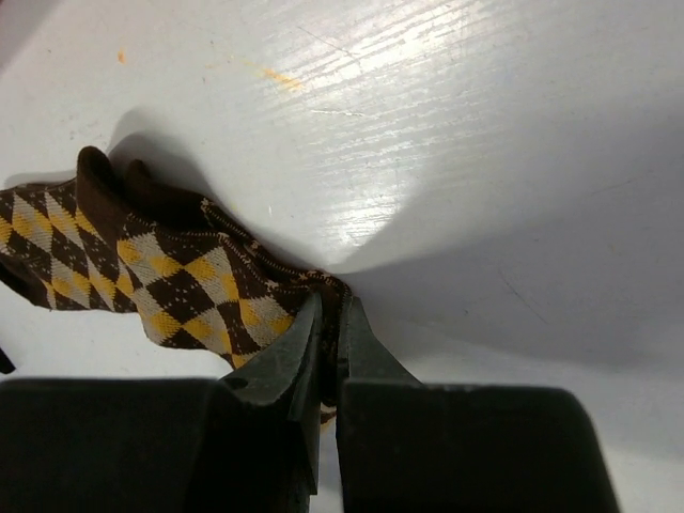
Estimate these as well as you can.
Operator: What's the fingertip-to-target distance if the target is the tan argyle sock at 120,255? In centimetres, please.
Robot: 9.5
